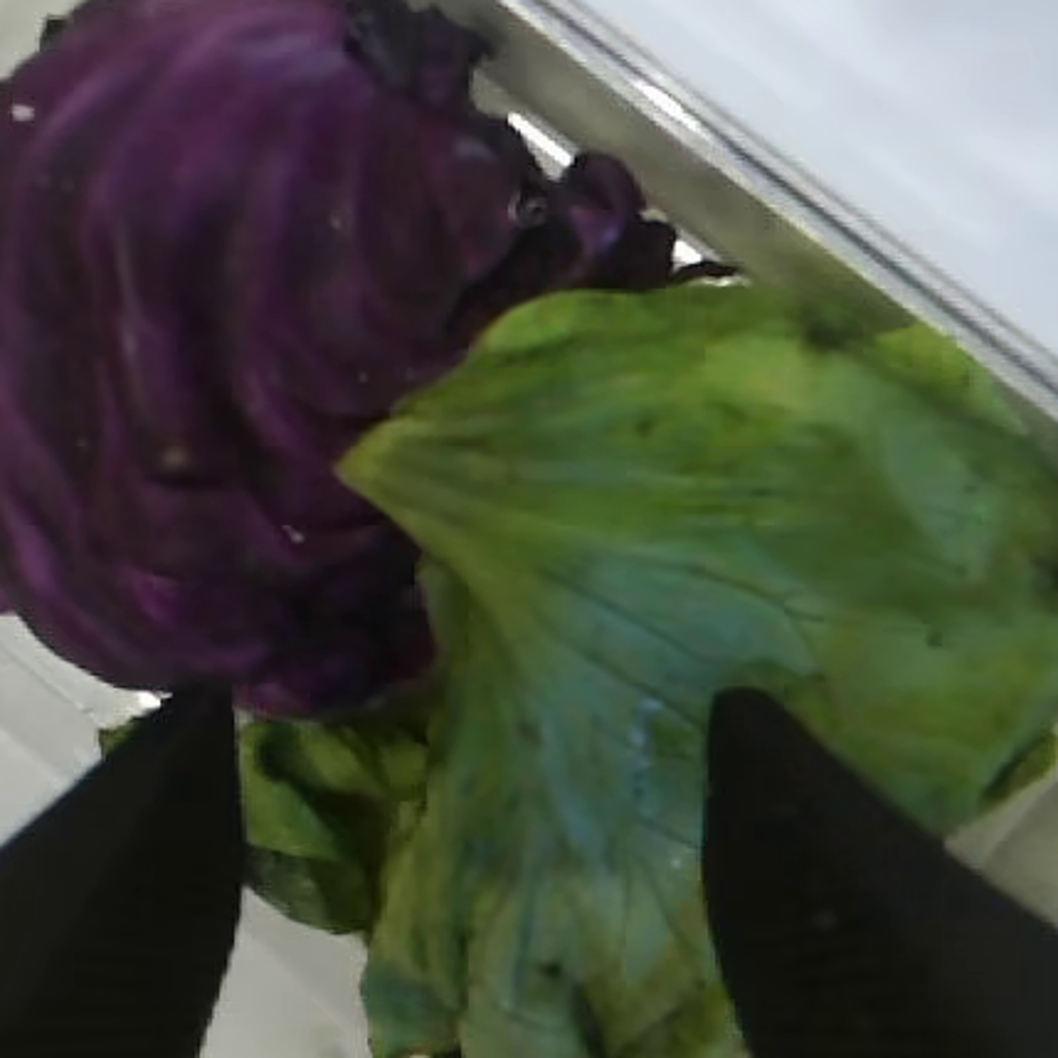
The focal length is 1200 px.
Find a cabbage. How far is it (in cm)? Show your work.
Pixel: (235, 215)
Edge pixels: (31, 624), (443, 19)
Apparent size = √((443 - 31)² + (624 - 19)²) = 732 px
Real size ≈ 10.1 cm
Distance from the camera = focal length × real size / apparent size = 1200 × 10.1 / 732 = 16.6 cm
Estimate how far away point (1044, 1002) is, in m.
0.068
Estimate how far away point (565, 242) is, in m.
0.155
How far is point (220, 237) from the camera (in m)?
0.152
